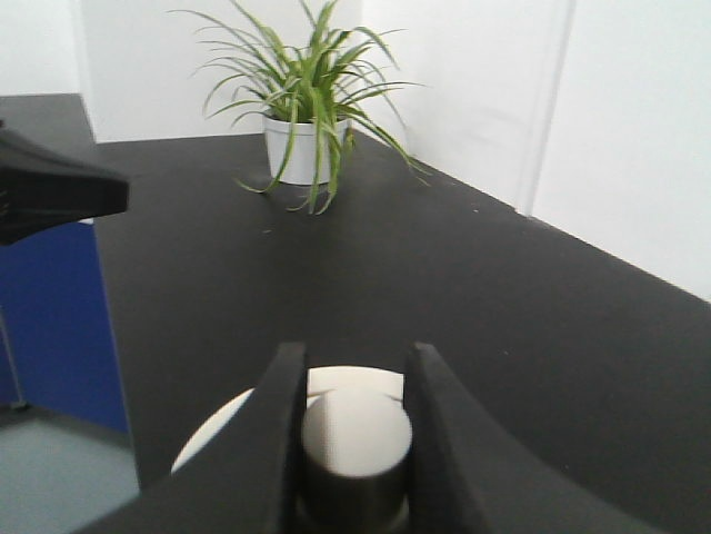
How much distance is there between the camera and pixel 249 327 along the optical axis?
64.9cm

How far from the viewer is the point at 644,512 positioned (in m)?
0.44

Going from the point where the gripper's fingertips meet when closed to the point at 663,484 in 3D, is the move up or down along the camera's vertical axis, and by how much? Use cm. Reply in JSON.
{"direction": "down", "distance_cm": 16.8}

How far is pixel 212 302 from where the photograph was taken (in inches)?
27.41

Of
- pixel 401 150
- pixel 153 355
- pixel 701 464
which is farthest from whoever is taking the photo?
pixel 401 150

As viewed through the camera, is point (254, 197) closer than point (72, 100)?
Yes

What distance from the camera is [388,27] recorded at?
4.572 feet

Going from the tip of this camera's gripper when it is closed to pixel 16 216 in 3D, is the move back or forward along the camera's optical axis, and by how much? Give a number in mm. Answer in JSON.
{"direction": "forward", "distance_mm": 184}

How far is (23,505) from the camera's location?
4.399 ft

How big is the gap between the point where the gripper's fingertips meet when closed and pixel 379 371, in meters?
0.04

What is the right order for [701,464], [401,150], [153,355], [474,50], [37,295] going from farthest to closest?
[37,295] > [401,150] > [474,50] > [153,355] > [701,464]

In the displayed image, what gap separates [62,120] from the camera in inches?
60.04

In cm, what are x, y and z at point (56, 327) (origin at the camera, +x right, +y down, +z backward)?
(-72.7, 18.7, -133.9)

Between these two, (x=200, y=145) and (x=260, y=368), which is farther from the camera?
(x=200, y=145)

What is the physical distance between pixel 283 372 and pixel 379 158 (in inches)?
49.36

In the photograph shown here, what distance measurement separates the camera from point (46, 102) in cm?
174.1

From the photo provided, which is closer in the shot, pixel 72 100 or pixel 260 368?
pixel 260 368

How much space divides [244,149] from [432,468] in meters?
1.30

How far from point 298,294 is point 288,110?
0.50 meters

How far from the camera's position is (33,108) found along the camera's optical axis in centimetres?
165.7

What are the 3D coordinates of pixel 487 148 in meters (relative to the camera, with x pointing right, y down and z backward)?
(0.269, -0.209, -1.123)

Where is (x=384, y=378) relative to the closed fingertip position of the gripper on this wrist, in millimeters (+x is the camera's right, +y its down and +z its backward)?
(8, 6, -33)

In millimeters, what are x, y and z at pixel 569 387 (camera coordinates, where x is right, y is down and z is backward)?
(224, 144, -579)

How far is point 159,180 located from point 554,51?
77.5 cm

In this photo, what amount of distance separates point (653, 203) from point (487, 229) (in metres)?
0.26

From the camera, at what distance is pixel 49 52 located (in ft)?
5.95

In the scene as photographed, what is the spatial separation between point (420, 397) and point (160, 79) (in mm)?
1398
